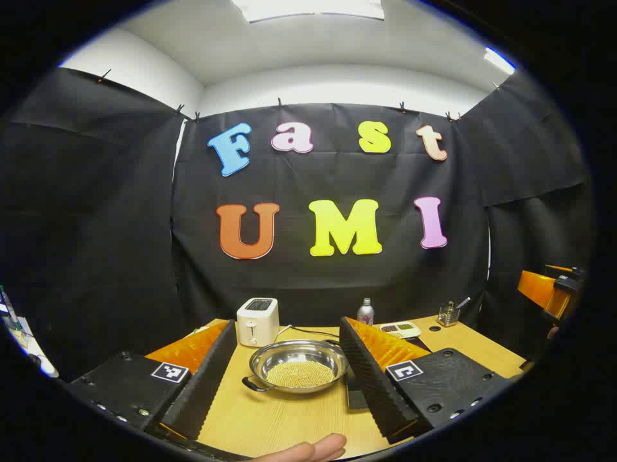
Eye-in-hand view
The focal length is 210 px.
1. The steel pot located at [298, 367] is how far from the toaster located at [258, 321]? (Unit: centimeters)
Straight line: 20.8 centimeters.
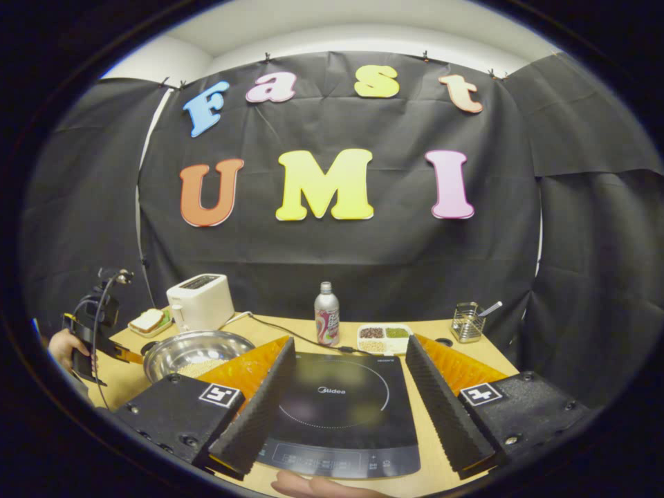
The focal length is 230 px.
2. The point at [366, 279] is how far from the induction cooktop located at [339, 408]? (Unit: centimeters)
Straight line: 58.0 centimeters.
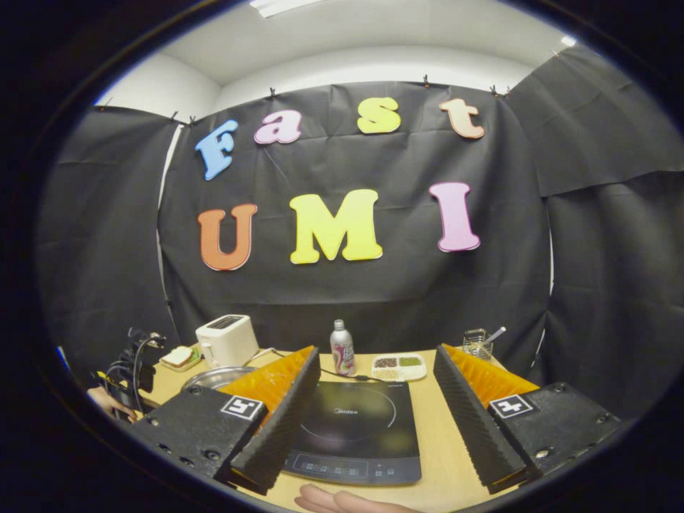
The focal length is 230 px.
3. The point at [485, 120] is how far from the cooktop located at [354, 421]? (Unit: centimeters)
Straight line: 141.7 centimeters.
